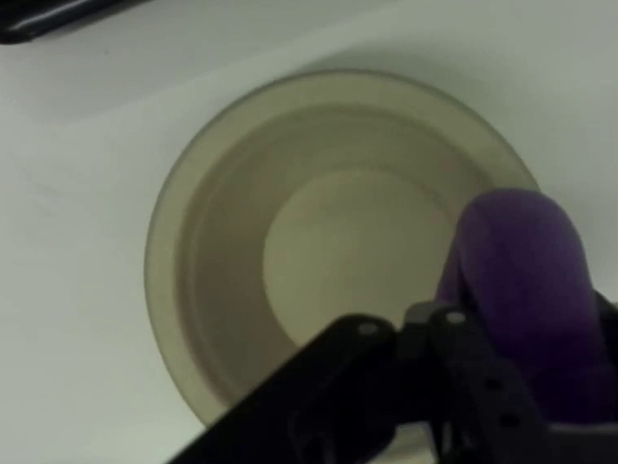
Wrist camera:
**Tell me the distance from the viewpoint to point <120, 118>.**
about 28.1cm

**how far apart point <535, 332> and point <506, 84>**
about 13.2cm

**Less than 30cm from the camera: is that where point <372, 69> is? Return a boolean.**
true

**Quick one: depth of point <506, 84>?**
about 23.0cm

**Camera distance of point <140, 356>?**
about 29.1cm

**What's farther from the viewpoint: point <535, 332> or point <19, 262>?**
point <19, 262>

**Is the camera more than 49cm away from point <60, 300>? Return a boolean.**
false

